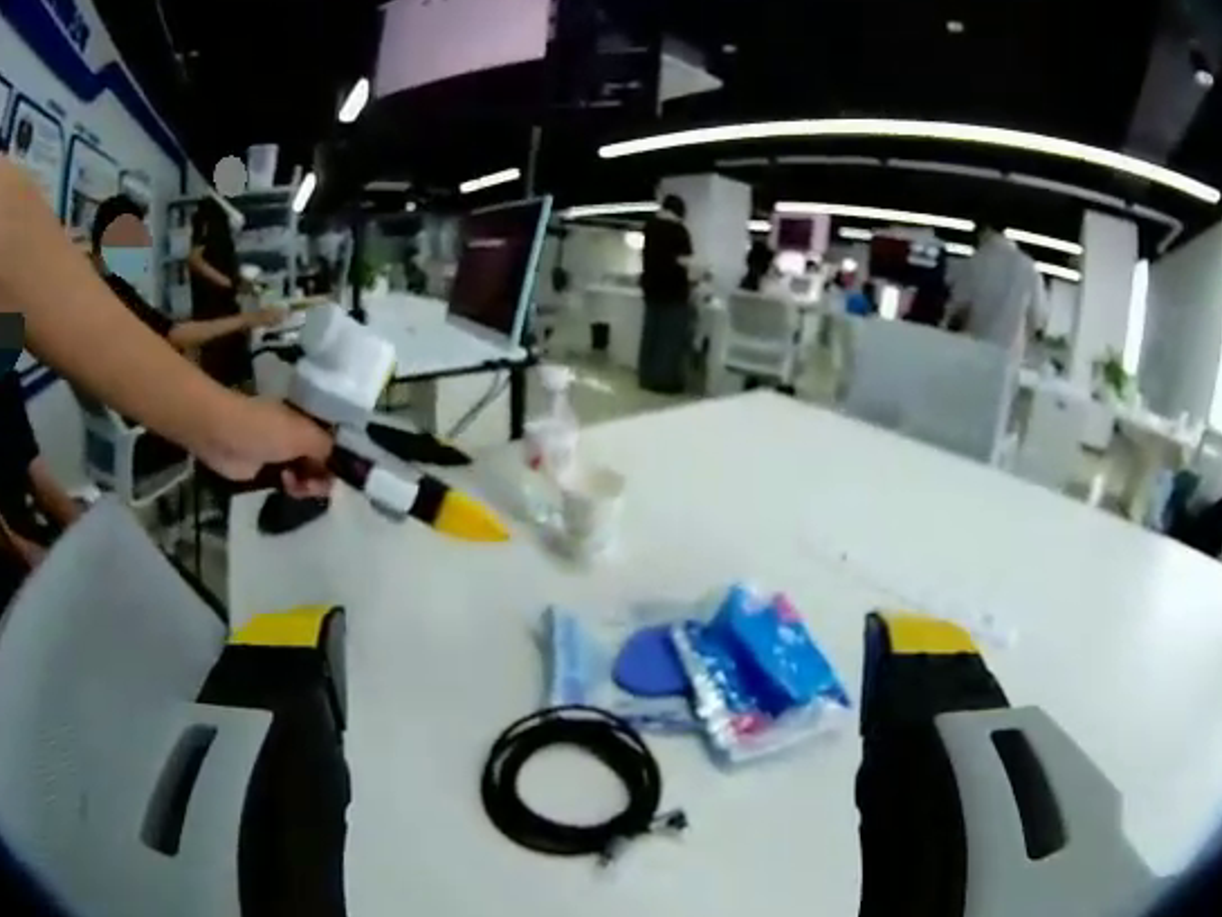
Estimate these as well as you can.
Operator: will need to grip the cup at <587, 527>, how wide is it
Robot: ~57 mm
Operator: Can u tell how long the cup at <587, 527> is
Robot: ~94 mm
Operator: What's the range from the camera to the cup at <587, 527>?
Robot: ~453 mm
